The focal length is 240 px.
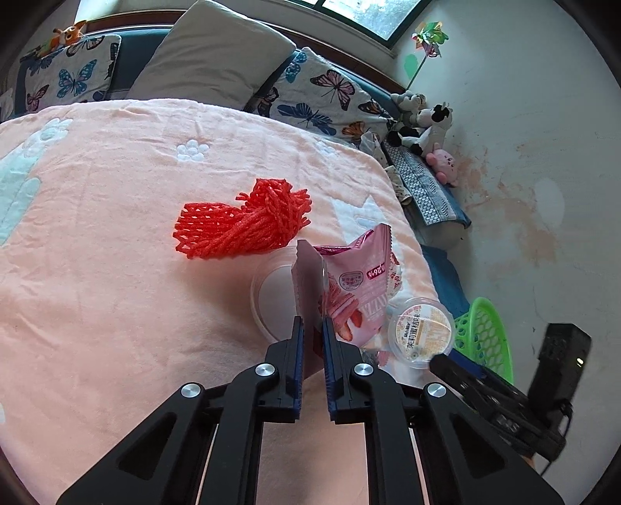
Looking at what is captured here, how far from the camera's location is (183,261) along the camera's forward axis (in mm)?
171

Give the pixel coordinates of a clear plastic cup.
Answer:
(272, 300)

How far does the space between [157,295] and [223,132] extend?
0.237 metres

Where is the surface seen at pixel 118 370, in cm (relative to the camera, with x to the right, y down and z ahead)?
(-12.6, 7.0, 10.9)

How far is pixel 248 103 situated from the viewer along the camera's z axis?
0.829m

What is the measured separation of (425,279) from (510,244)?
83.1 centimetres

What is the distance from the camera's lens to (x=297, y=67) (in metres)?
0.733

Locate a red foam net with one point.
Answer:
(243, 221)

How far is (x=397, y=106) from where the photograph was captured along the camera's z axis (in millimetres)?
1023

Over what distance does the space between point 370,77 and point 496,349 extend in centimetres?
150.4

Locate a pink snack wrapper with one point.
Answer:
[361, 282]

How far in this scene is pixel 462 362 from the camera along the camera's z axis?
20.6 cm

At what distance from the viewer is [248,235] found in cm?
17.3

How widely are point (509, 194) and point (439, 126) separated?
489 mm

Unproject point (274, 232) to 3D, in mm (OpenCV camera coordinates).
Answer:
(-27, -24, 184)

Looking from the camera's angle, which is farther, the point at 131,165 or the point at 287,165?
the point at 287,165

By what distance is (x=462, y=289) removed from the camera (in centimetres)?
94.2

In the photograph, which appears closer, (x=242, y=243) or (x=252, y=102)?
(x=242, y=243)

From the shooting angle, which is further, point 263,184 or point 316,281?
point 263,184

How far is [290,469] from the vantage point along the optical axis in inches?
4.91
